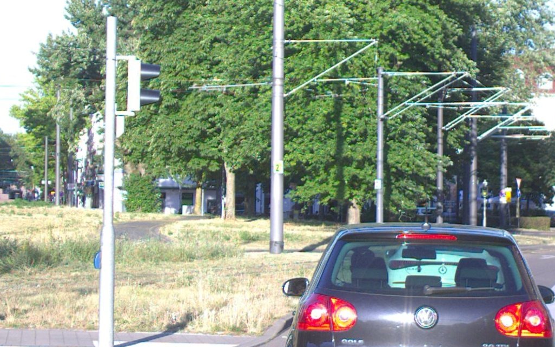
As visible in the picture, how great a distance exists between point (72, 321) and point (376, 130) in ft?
186

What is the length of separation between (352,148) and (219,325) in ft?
181

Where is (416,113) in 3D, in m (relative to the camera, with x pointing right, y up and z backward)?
(5.83, 2.47, -77.64)

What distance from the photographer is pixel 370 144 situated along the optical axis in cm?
7939

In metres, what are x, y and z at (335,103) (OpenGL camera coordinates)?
(2.48, 2.98, -78.90)

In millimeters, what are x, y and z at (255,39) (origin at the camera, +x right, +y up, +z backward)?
(-967, 5720, -79778)

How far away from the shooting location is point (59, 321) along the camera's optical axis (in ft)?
76.2

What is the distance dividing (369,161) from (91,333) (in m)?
57.5

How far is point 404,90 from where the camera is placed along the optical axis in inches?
3068

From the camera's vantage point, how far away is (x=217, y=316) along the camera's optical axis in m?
23.8

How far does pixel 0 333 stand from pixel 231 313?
380 centimetres

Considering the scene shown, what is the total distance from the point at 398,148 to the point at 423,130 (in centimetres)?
138

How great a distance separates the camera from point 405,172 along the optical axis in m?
79.6

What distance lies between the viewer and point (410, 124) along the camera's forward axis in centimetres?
7776

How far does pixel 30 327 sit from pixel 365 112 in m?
56.3

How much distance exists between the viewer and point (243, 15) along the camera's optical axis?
79.6 m

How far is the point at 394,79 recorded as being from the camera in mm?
77449

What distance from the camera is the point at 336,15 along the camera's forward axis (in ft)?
247
